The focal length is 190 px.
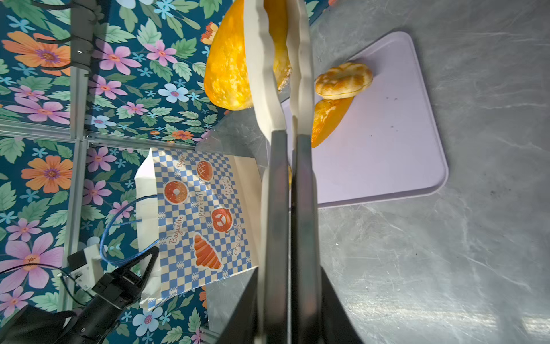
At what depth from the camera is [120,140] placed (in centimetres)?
78.4

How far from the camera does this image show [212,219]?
41.3 cm

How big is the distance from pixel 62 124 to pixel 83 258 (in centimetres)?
55.1

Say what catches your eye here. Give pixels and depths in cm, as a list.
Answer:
- oval golden bun [227,68]: 14.1 cm
- flat lilac tray [387,154]: 34.5 cm

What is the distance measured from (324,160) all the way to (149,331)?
85.3 centimetres

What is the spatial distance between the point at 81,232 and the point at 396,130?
97.4cm

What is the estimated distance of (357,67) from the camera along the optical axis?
358 mm

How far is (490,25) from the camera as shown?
10.49 inches

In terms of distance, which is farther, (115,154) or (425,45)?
(115,154)

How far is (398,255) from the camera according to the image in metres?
0.327

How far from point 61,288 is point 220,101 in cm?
81.7

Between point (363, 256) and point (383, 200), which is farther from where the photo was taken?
point (363, 256)

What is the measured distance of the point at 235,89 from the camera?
0.145m

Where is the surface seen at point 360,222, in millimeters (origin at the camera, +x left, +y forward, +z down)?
(-140, 374, 103)

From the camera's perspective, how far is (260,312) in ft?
0.192

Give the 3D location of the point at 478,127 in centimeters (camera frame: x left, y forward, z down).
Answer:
(-26.5, 26.9, -5.1)

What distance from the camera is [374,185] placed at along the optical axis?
0.357 meters

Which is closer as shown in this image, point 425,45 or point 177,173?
point 425,45
